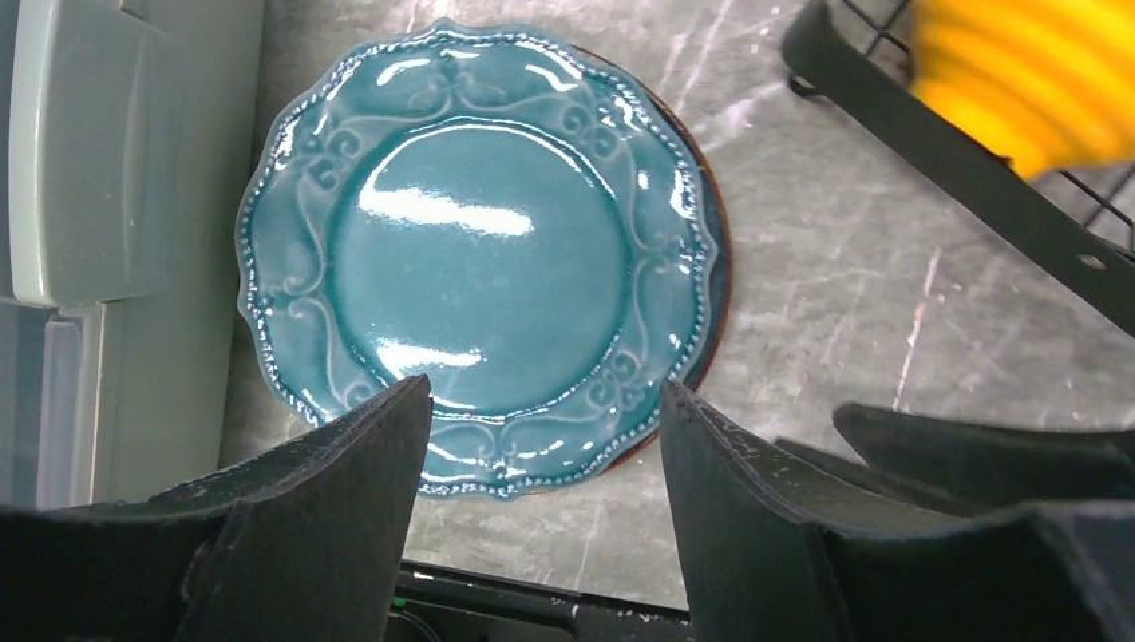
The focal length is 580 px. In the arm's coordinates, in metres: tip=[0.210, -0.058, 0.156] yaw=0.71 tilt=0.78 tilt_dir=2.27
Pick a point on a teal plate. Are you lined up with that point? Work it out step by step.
Teal plate: at (478, 246)
Where the gripper would land, going straight down: (551, 334)
Offset right in the image ≈ -0.033 m
Offset up in the image ≈ 0.039 m
Image right, in the arm's axes = (cos(yaw), sin(yaw)) = (cos(0.71), sin(0.71)) = (0.758, 0.652)
Image up, in the arm's axes = (-sin(yaw), cos(yaw)) = (-0.652, 0.758)
Move = offset right · image right + offset up · image up = -0.033 · (0.758, 0.652) + 0.039 · (-0.652, 0.758) = (-0.050, 0.008) m
Target = tip + move = (0.210, -0.058) + (-0.050, 0.008) = (0.160, -0.050) m
Distance to move = √((-0.050)² + 0.008²) = 0.051 m
Lined up (within 0.02 m)? 0.051 ≥ 0.02, so no
